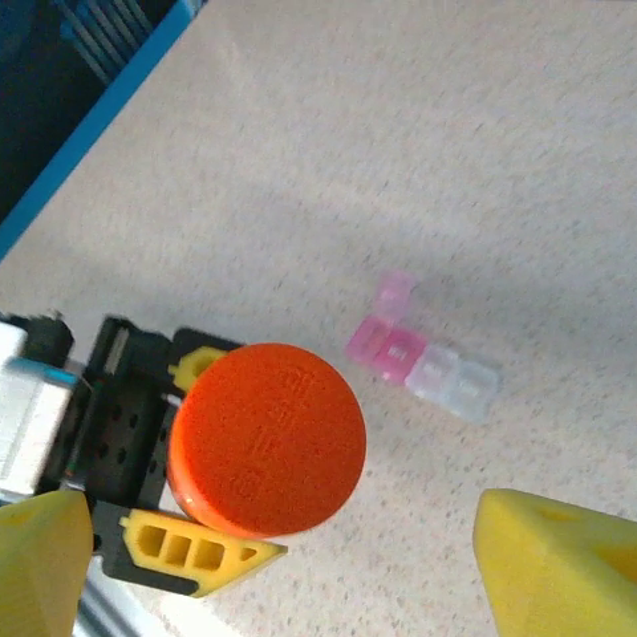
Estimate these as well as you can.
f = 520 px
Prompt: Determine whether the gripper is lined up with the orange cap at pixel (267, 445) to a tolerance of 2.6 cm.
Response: Yes.

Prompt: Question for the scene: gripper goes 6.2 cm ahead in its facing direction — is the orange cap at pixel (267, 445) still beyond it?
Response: No.

